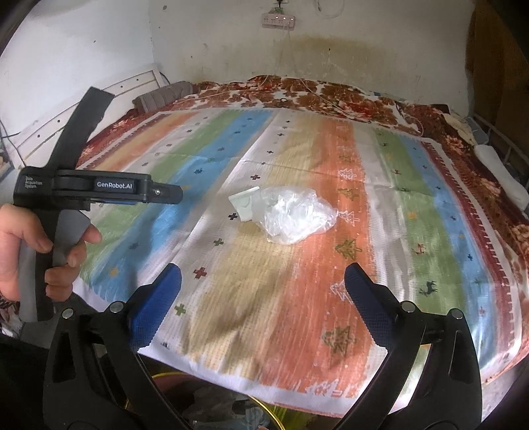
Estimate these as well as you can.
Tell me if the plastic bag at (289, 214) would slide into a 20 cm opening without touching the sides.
yes

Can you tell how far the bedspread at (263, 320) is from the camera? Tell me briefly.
Somewhere near 20.9 cm.

